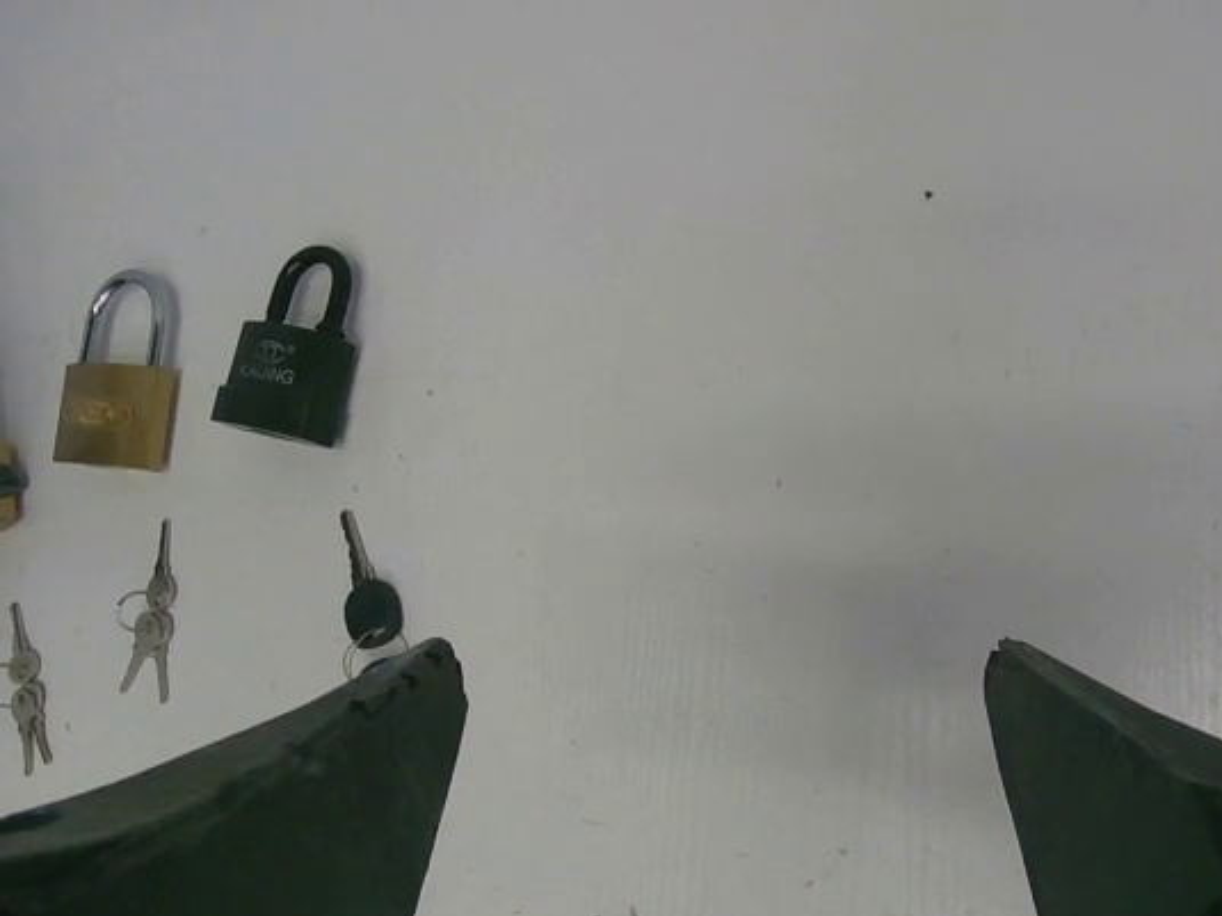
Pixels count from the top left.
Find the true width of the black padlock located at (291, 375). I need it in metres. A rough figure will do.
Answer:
~0.05 metres.
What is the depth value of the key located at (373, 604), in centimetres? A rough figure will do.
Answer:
~38 centimetres.
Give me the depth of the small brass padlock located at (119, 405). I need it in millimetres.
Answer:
~422 millimetres.
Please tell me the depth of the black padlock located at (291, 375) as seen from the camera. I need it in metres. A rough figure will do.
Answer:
~0.38 metres.
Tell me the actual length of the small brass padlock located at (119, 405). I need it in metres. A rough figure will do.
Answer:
~0.10 metres.
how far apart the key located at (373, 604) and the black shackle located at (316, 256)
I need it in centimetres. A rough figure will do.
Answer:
~16 centimetres.
